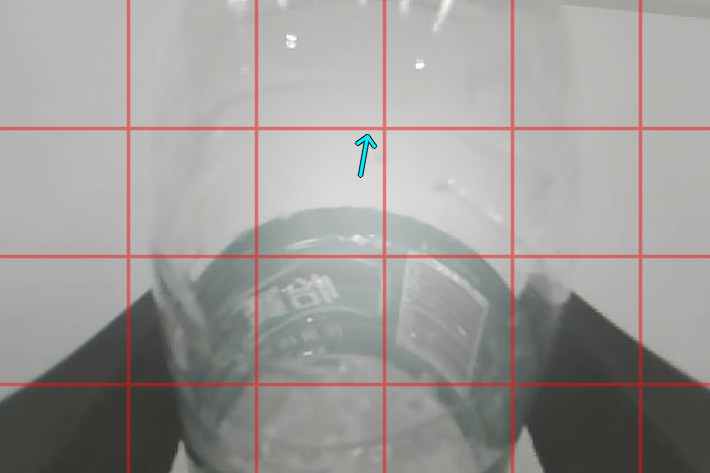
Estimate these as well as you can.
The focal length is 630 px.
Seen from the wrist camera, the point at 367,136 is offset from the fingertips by 0.011 meters right.
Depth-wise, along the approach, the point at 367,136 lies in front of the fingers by 0.167 meters.
